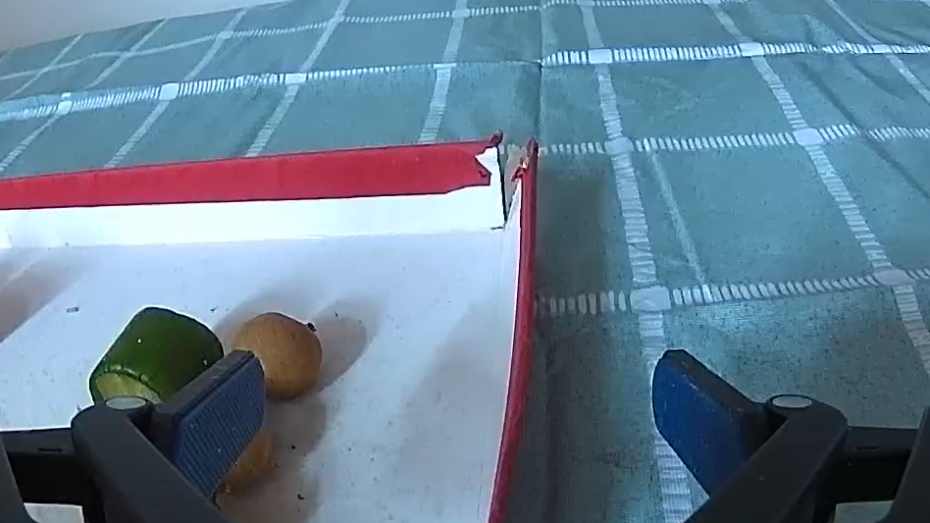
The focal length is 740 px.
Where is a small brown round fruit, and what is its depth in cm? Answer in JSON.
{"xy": [284, 345], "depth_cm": 20.1}
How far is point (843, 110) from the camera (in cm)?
32.2
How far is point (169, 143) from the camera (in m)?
0.378
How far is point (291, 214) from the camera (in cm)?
27.2
